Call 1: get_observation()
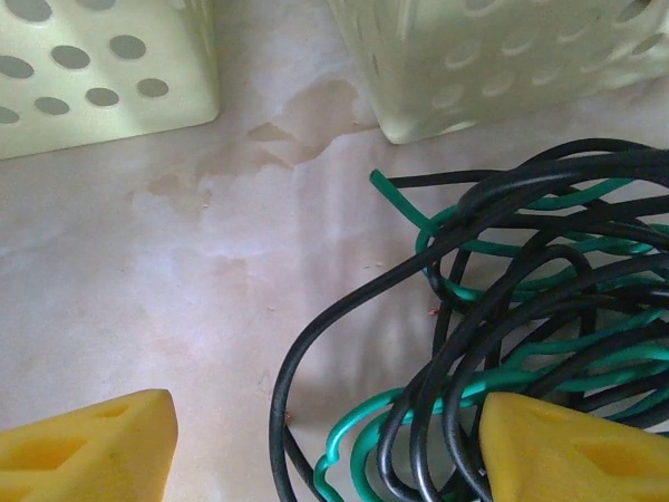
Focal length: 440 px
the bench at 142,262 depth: 12.9 centimetres
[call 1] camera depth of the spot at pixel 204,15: 13.3 centimetres
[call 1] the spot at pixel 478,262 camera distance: 12.6 centimetres
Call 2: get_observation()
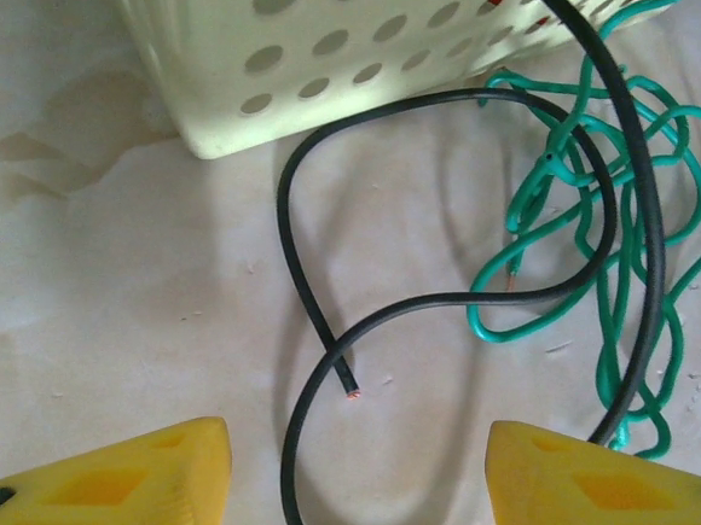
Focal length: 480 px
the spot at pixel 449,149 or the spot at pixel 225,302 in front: the spot at pixel 225,302
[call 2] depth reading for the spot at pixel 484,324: 13.1 centimetres
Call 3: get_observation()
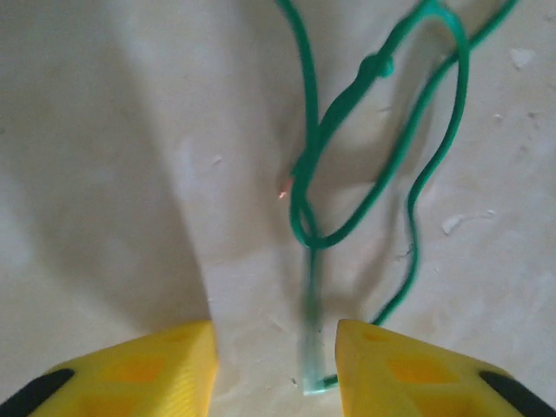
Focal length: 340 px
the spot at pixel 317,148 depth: 9.5 centimetres
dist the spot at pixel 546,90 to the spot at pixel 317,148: 7.7 centimetres
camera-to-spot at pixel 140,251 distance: 8.9 centimetres
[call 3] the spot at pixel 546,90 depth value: 10.6 centimetres
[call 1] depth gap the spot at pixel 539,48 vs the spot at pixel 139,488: 3.3 centimetres
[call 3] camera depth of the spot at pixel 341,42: 9.4 centimetres
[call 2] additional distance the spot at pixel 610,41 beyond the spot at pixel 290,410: 6.9 centimetres
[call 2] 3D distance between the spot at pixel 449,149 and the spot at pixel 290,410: 8.9 centimetres
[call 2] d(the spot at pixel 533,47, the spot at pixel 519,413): 11.4 centimetres
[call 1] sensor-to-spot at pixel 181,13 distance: 10.3 centimetres
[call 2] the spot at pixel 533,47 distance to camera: 15.3 centimetres
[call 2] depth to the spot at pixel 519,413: 12.5 centimetres
